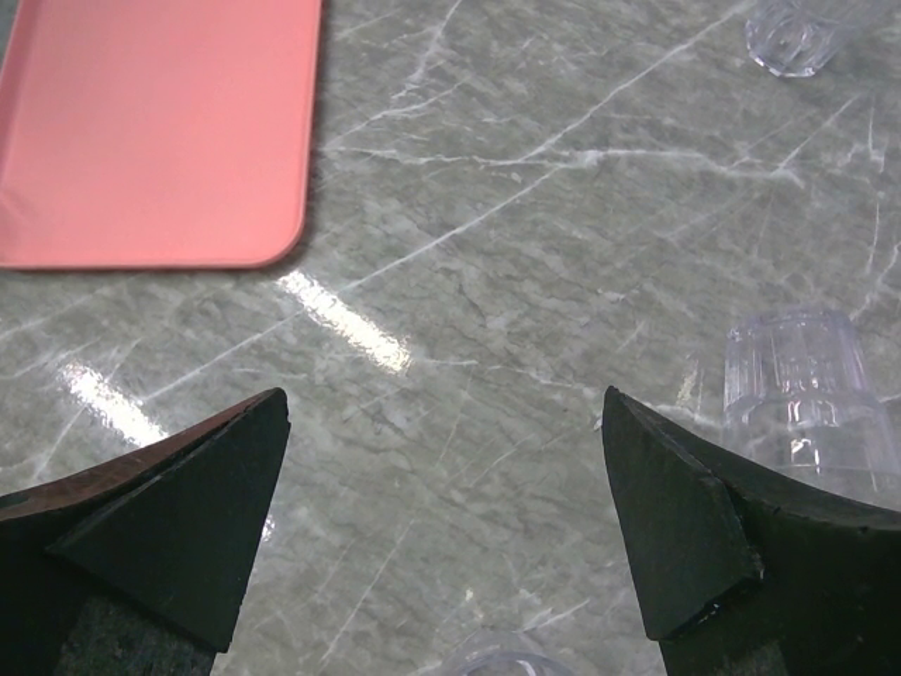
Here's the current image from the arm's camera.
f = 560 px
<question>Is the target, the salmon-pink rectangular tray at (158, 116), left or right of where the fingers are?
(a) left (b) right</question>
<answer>(a) left</answer>
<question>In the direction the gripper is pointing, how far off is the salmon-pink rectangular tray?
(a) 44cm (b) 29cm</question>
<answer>(b) 29cm</answer>
